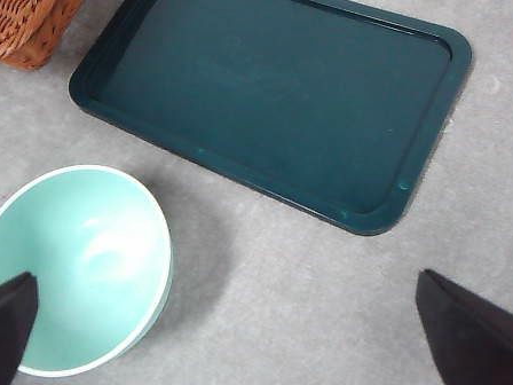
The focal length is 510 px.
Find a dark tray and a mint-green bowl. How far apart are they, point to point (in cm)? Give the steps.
Dark tray: at (275, 85), depth ≈ 37.5 cm
Mint-green bowl: at (68, 268), depth ≈ 34.4 cm
Difference in the image plane ≈ 18.9 cm
Depth difference = 37.5 - 34.4 = 3.1 cm
Distance = √(difference in the image plane² + depth difference²) = √(18.9² + 3.1²) = 19.2 cm
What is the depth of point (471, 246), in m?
0.308
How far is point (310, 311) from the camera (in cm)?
31.1
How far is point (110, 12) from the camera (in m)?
0.438
